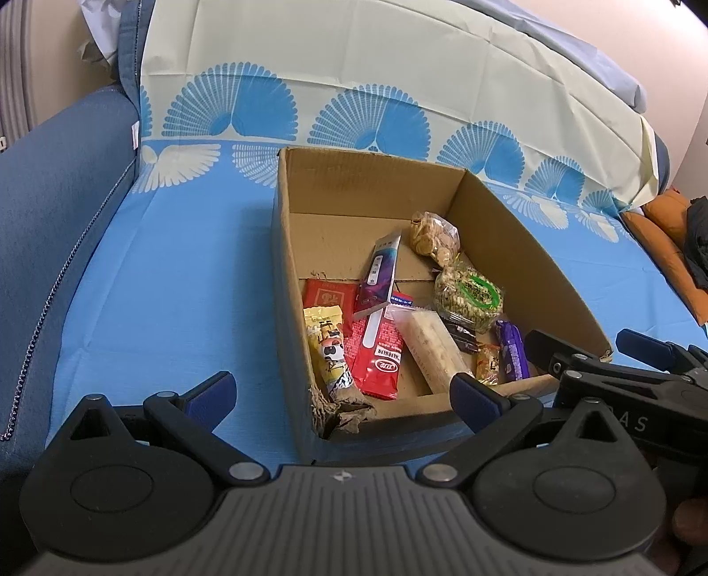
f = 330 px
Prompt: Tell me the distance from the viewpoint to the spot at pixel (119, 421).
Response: about 69 mm

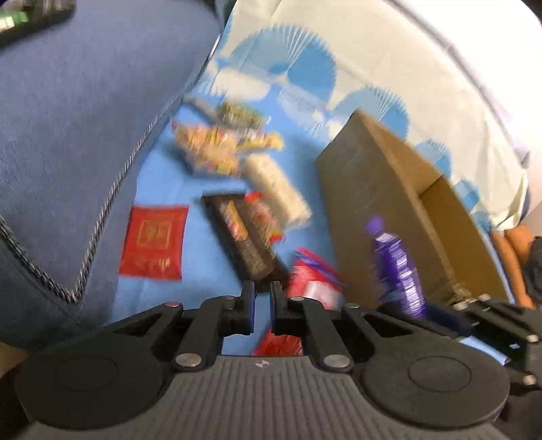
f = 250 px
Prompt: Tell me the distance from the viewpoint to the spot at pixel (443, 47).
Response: about 488 mm

